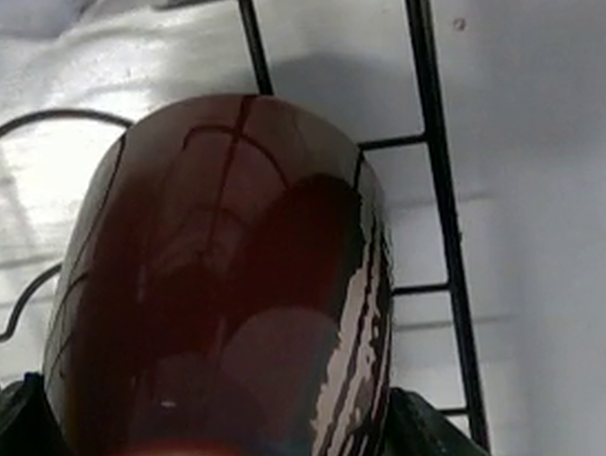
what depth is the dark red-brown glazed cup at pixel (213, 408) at 11.0 centimeters
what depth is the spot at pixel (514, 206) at 21.7 centimeters
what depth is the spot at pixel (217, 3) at 20.0 centimeters
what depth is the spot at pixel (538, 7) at 19.7 centimeters
